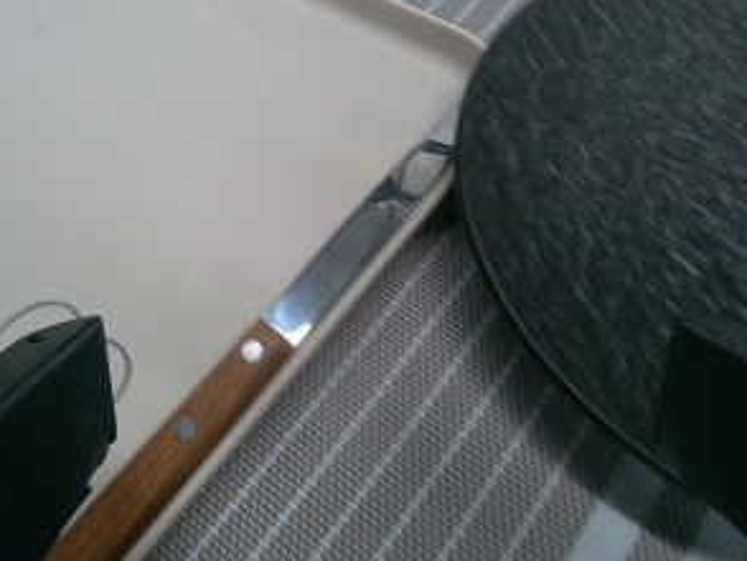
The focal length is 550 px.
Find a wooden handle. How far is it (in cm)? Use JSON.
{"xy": [95, 541], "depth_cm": 13.3}
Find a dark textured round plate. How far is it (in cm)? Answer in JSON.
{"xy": [664, 130], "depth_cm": 17.6}
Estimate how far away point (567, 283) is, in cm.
15.0
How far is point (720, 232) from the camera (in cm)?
16.1
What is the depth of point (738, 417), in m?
0.07
